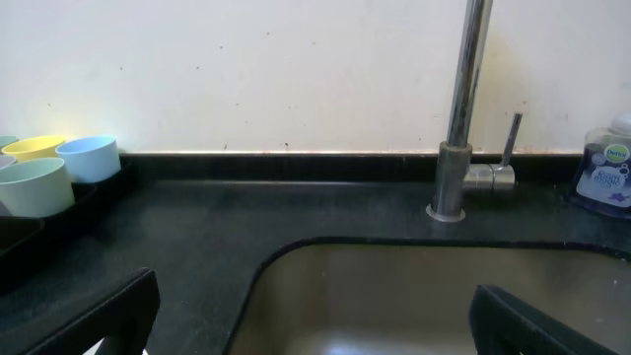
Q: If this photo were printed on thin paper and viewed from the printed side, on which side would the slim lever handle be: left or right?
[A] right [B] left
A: A
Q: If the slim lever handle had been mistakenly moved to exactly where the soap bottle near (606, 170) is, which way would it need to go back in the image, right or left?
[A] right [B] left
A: B
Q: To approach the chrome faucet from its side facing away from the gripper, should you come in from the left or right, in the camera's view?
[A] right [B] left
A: A
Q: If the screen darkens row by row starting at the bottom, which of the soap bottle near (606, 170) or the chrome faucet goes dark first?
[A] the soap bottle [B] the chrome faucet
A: A
